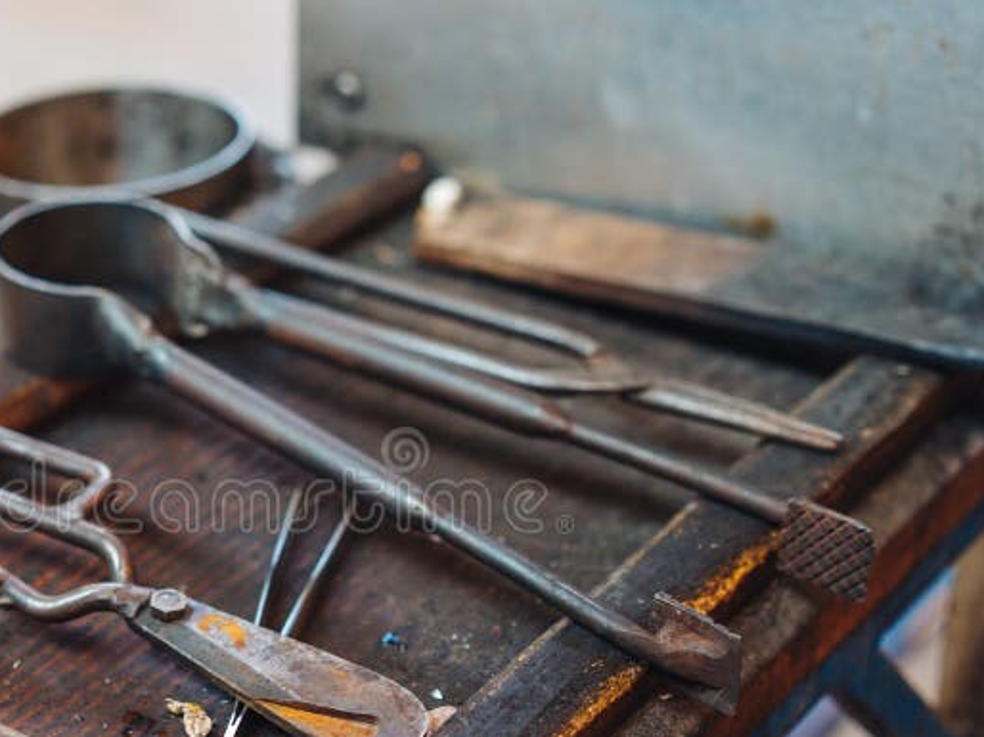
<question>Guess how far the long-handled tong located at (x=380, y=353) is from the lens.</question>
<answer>Roughly 43.1 inches from the viewpoint.</answer>
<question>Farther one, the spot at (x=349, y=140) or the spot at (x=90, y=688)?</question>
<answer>Farther: the spot at (x=349, y=140)</answer>
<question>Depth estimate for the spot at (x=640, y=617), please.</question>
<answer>Roughly 37.7 inches from the viewpoint.</answer>
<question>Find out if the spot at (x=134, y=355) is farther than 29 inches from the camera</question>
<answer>Yes</answer>
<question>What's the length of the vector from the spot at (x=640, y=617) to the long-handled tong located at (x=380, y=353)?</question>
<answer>Close to 7.7 inches.</answer>
